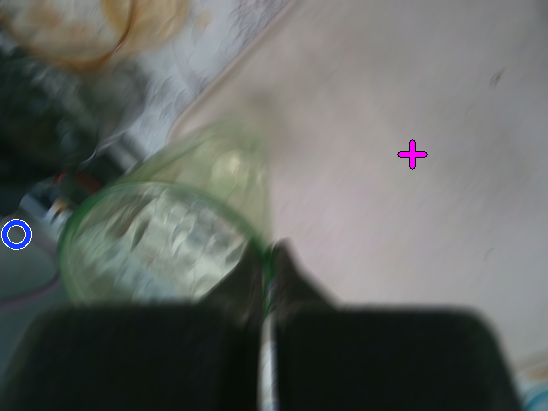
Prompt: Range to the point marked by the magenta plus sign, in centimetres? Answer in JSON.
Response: {"answer_cm": 25.7}

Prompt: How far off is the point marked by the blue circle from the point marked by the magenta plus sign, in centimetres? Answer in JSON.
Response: {"answer_cm": 39.8}

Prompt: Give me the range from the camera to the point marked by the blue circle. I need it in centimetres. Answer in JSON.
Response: {"answer_cm": 35.4}

